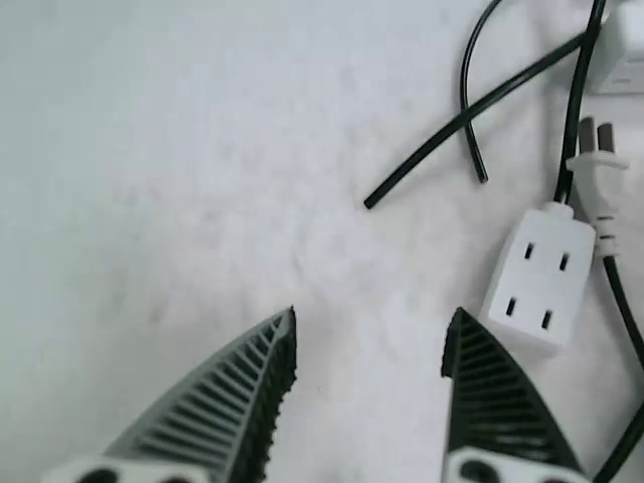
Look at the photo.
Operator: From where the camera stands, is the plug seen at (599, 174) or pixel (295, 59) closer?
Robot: the plug seen at (599, 174)
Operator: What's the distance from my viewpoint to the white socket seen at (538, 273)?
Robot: 150 mm
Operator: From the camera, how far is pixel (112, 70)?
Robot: 216 mm
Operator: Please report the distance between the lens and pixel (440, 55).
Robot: 184 mm
